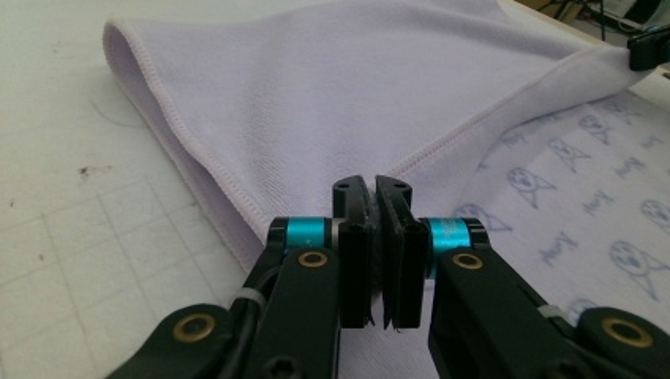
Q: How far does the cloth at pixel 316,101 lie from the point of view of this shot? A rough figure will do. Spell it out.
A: two hundred ten millimetres
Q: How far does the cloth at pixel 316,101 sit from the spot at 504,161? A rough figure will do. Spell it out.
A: one hundred twenty-one millimetres
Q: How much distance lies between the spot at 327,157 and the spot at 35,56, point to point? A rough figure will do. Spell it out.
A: one hundred eighty-six millimetres
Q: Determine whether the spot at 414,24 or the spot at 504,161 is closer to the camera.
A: the spot at 504,161
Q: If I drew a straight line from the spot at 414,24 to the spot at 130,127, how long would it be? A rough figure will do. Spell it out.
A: two hundred fifty-one millimetres
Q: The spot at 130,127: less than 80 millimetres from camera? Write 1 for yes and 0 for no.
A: 0
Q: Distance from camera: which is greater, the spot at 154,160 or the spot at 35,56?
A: the spot at 35,56
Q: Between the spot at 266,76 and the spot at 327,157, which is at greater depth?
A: the spot at 266,76
